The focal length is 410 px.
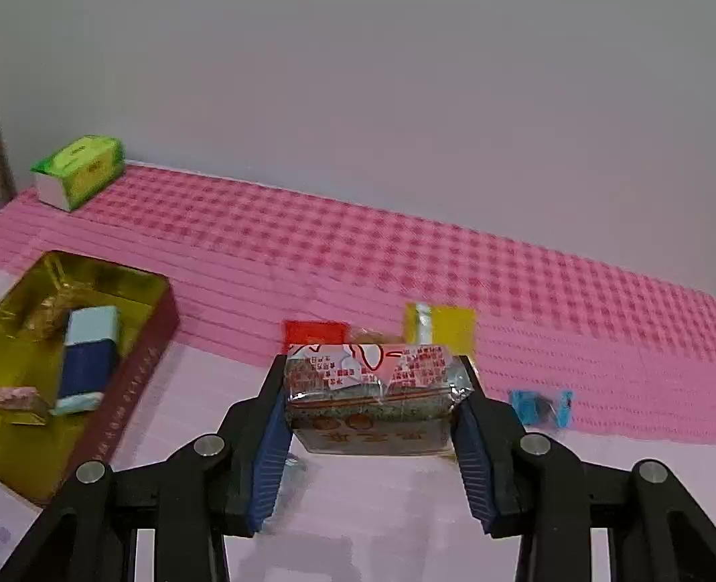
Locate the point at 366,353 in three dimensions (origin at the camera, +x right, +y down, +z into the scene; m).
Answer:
(0.002, 0.017, 0.112)

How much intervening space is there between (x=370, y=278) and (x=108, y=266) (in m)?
0.281

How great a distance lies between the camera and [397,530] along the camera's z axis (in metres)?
0.260

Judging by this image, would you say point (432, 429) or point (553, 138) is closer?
point (432, 429)

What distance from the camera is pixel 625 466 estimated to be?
0.972ft

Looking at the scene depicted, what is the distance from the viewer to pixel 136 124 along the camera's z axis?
0.568 m

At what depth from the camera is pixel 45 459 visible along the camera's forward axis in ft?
0.818

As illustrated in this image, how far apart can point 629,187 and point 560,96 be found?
15.9 cm

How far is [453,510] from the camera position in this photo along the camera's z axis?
273 millimetres

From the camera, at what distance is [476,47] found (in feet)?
1.304

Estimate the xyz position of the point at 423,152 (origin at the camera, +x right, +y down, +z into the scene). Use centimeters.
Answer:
(8.3, -17.6, 50.0)

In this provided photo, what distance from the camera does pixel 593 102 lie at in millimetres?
398

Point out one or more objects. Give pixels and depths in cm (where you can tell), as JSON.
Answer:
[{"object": "clear-wrapped snack block", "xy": [374, 382]}, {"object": "open maroon tin", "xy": [132, 396], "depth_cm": 29.7}]

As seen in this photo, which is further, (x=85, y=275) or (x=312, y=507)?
(x=85, y=275)

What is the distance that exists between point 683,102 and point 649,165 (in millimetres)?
101

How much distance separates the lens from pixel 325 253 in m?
0.483

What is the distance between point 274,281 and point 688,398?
49.7cm

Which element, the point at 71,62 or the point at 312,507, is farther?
the point at 71,62
